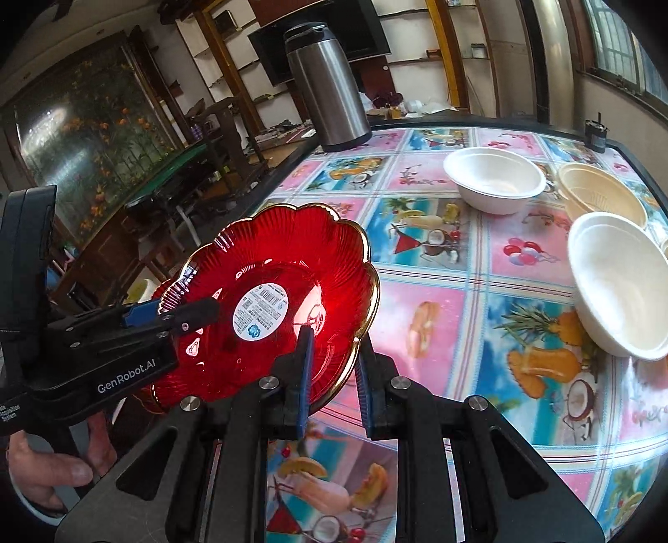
The point at (217, 249) — depth? Roughly is fine.
Answer:
18cm
What's the camera's distance to the point at (361, 361)? Roughly is fine.
Answer:
10cm
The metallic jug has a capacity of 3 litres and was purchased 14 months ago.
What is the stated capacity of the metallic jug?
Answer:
3 litres
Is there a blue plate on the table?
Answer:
No, there is not.
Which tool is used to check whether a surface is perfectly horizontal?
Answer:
A spirit level
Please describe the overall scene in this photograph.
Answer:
A gripper is positioned near a red, scalloped dish with a gold-coloured rim above a table covered with a colourful, fruit-patterned cloth. Several pale bowls and a metallic jug with a dark top stand on the table. Shelves, a dark screen and wooden furniture are visible in the background.
How far do you reckon the white sticker located at (276, 305) is from the point at (393, 333)? Roughly is fine.
Answer:
10cm
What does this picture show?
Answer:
It shows a gripper beside a shiny red dish at a table set with pale bowls and a metallic jug.
